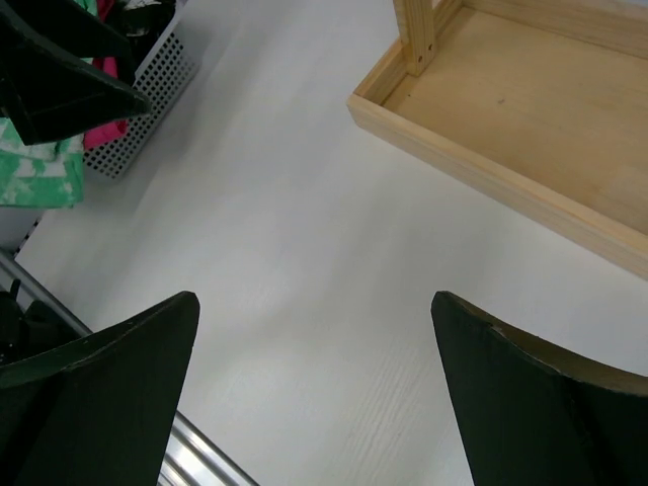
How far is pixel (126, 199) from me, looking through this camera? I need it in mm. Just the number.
663
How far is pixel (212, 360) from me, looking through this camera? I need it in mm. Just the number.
504
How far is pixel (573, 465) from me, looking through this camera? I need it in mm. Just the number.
67
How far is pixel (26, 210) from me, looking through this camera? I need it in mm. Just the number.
744
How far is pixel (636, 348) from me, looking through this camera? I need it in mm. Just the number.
355
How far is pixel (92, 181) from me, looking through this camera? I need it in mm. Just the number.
708
